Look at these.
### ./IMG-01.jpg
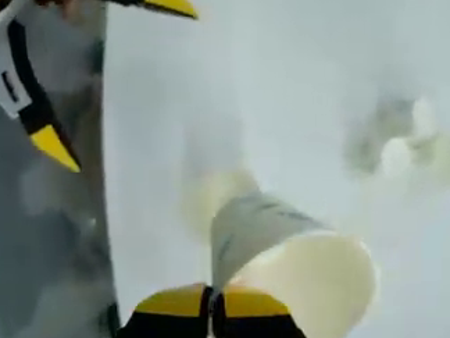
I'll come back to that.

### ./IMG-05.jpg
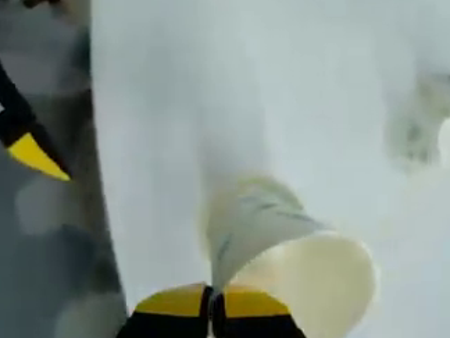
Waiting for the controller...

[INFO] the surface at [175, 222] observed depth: 0.29 metres.
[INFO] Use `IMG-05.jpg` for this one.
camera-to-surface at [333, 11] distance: 0.29 metres.
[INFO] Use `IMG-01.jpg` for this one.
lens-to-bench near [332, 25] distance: 0.37 metres.
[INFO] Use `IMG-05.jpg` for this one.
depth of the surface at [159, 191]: 0.28 metres.
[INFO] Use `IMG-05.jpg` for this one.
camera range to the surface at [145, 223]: 0.28 metres.
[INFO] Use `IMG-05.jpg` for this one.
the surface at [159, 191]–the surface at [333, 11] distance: 0.28 metres.
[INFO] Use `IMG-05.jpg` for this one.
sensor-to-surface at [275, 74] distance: 0.29 metres.
